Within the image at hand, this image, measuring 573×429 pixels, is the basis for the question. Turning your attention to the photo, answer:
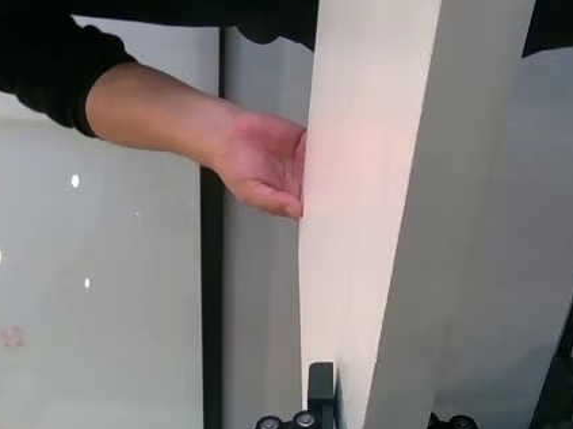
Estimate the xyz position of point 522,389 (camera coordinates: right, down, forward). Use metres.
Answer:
(0.717, 0.532, 1.537)

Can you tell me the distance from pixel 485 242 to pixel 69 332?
44.04 inches

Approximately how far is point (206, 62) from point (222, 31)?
73mm

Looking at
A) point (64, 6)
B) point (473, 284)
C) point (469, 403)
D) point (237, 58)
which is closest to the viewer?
point (64, 6)

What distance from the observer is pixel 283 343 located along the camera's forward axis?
1451 mm

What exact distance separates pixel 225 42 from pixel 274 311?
68.1 cm

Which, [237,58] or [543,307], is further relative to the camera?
[543,307]

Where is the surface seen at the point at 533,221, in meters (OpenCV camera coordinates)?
(0.640, 0.017, 1.334)

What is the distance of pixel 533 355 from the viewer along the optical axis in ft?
4.890

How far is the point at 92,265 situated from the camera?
1.355 metres

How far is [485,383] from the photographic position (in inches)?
60.05

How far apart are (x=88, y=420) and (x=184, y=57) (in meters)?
1.058

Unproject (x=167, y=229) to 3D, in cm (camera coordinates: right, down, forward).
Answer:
(-28.8, 3.8, 131.9)

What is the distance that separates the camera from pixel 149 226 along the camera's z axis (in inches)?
51.87

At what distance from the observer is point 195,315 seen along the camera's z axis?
1409mm

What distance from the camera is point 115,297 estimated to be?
54.59 inches

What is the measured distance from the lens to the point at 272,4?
579 millimetres

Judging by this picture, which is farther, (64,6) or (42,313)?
(42,313)

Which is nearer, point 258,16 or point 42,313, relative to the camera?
point 258,16

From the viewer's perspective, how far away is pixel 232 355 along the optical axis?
57.64 inches

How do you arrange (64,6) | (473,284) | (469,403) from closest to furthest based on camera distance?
(64,6)
(473,284)
(469,403)

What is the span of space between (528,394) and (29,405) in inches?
57.64

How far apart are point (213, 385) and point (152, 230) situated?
0.485 metres
